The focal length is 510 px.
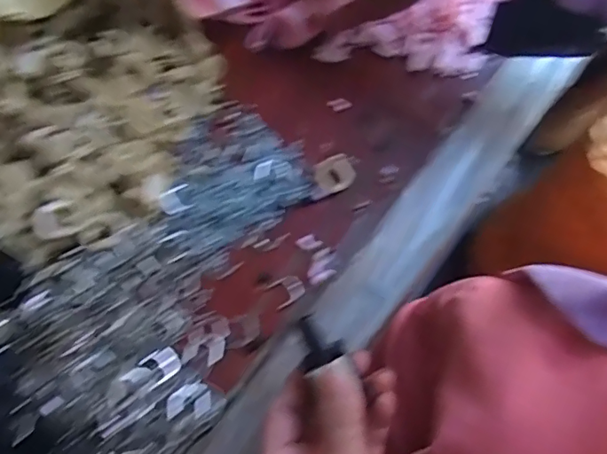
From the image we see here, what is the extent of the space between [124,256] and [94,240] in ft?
0.075

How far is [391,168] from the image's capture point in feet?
1.239

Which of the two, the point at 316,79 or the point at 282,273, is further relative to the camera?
the point at 316,79

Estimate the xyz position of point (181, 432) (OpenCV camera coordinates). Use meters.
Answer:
(-0.071, 0.120, 0.299)

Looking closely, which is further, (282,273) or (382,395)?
(282,273)

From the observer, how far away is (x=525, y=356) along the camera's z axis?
325mm

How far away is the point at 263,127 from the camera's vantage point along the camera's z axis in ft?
1.306

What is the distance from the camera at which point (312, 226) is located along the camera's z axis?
36.0 cm

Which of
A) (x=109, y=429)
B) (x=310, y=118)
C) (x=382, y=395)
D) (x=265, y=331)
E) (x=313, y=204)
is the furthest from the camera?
(x=310, y=118)

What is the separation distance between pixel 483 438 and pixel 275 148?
24.0 centimetres

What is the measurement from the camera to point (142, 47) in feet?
1.298

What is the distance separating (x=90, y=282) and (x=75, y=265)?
1.4 cm

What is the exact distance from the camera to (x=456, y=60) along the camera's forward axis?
16.33 inches

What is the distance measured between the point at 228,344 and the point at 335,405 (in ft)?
0.358

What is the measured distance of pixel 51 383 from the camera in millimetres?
307

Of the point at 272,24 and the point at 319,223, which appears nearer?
the point at 319,223

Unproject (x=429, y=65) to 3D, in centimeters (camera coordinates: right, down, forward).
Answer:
(10.2, -13.2, 41.8)

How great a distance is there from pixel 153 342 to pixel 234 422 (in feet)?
0.241

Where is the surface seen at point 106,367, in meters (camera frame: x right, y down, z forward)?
(-0.118, 0.085, 0.309)

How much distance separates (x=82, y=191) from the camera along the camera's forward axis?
0.342m

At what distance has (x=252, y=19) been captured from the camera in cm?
44.8

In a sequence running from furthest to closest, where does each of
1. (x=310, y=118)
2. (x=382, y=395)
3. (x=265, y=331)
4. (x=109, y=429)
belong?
(x=310, y=118) → (x=265, y=331) → (x=109, y=429) → (x=382, y=395)

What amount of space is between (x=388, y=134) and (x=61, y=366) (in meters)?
0.272
